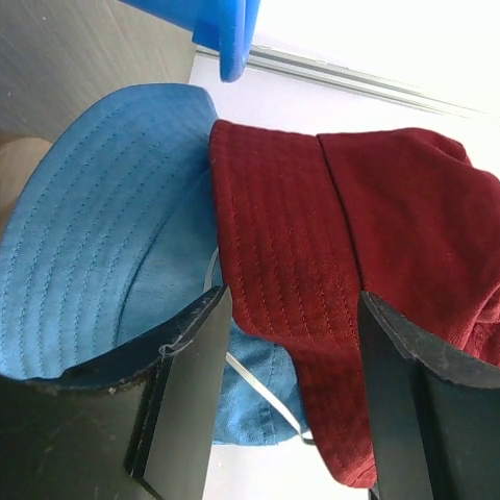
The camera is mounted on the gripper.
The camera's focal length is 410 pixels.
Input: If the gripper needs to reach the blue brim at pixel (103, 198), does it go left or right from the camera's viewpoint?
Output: left
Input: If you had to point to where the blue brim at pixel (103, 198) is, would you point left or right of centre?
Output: left
